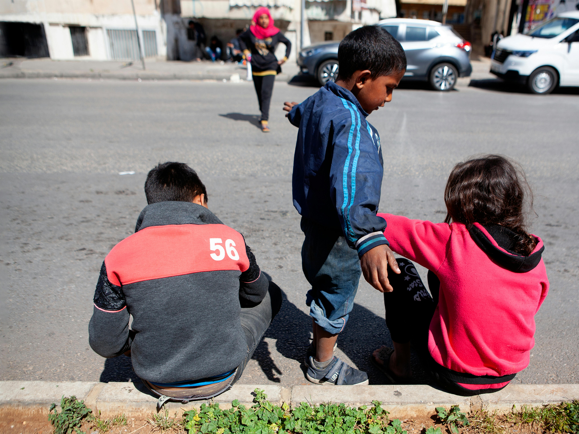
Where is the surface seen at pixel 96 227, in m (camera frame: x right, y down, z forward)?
(-1.71, 0.10, 4.15)

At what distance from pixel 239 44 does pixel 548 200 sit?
21.3 feet

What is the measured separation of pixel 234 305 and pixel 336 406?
24.7 inches

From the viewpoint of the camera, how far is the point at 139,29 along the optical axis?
18.5m

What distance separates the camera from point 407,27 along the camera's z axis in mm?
12384

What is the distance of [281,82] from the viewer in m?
13.2

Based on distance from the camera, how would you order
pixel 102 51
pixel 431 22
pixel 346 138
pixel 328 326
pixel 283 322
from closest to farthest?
pixel 346 138
pixel 328 326
pixel 283 322
pixel 431 22
pixel 102 51

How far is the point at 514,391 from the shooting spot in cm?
214

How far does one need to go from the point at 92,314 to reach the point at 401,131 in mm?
6200

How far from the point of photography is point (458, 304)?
1884mm

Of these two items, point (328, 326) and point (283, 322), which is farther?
point (283, 322)

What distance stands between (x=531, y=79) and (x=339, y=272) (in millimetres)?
11927

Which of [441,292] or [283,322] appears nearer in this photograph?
[441,292]

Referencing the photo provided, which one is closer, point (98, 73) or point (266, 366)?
point (266, 366)

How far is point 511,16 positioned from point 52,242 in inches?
961

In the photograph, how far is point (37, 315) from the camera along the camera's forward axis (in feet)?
9.78

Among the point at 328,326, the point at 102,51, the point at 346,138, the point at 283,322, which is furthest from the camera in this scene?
the point at 102,51

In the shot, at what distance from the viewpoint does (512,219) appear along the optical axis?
6.34 ft

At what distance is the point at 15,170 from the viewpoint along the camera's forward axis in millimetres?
5492

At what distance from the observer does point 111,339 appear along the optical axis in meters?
1.83

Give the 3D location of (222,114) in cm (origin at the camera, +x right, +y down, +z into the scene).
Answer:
(-126, -193, 882)

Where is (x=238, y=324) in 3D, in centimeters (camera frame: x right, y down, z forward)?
(-21, 45, 197)

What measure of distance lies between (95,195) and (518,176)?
395 centimetres
